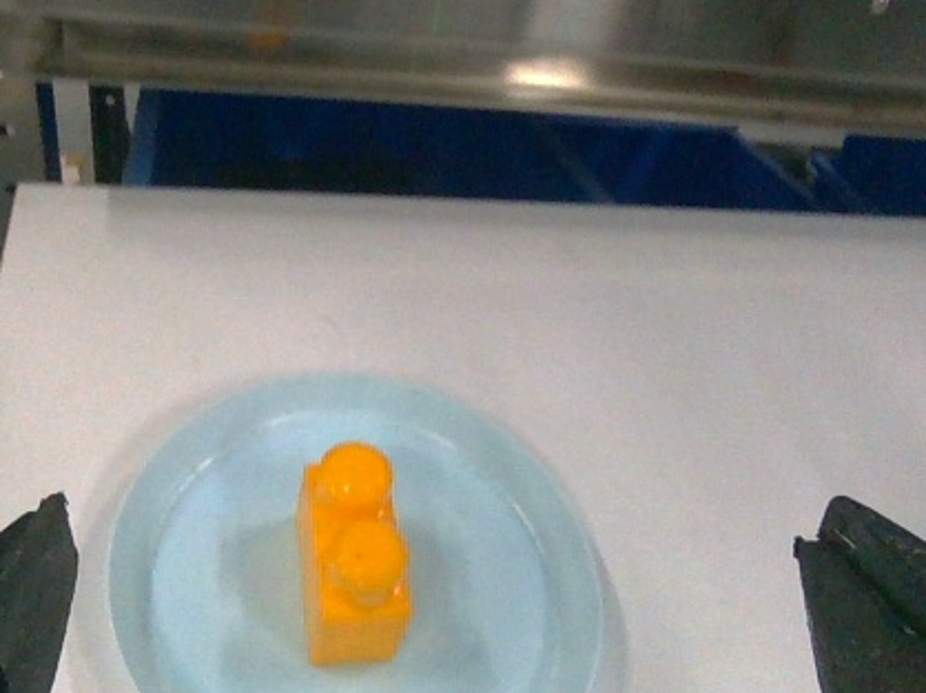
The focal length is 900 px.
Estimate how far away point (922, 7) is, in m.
0.46
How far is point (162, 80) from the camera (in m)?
0.44
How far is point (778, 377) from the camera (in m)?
0.47
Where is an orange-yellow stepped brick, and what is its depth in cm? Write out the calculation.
Position in the image: (351, 543)
Endpoints: (344, 444), (362, 660)
Apparent size = √((362 − 344)² + (660 − 444)²) = 217 px
True size ≈ 7.5 cm
Depth = focal length × true size / apparent size = 900 × 7.5 / 217 = 31.1 cm
